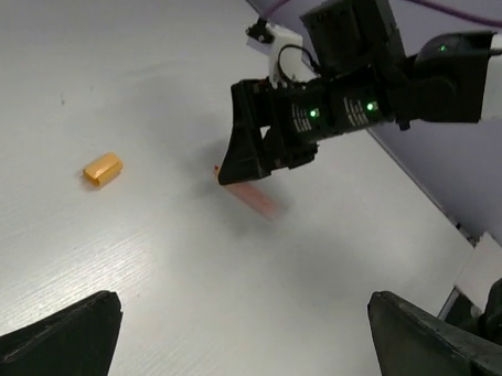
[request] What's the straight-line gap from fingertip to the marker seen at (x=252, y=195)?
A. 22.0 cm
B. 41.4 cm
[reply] B
